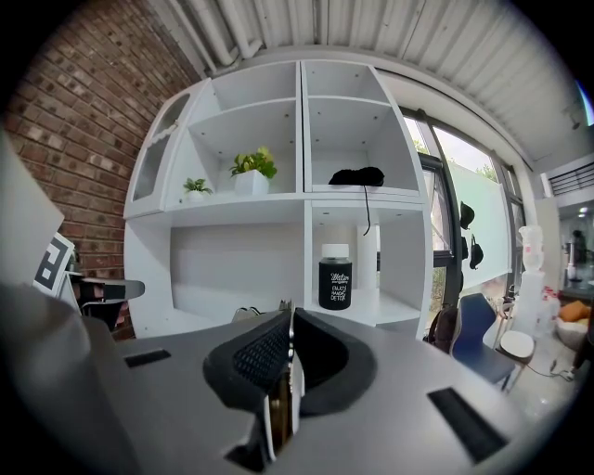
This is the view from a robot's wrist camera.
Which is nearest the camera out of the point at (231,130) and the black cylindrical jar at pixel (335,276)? The black cylindrical jar at pixel (335,276) is closer.
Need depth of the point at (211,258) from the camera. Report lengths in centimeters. The camera is 62.7 cm from the point at (211,258).
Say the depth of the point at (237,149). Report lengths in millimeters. Maybe 504 mm.
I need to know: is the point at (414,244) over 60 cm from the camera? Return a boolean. false
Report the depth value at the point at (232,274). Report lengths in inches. Maybe 24.1 in.
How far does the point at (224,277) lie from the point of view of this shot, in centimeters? About 61.5 cm from the camera.
